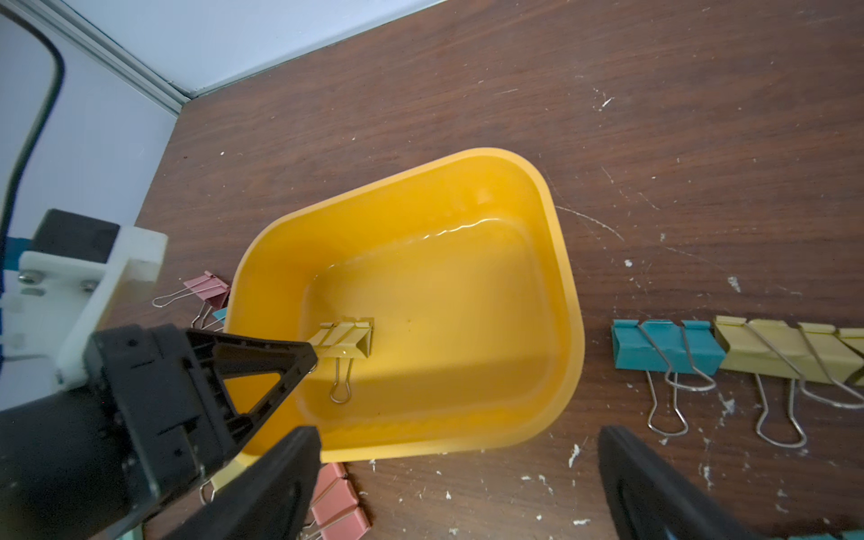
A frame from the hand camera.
how far do the fingers have to go forward to get to the blue clip at <637, 340> -> approx. 8.6 centimeters
How far should you strafe to line up with the blue clip at <637, 340>? -> 11.6 centimeters right
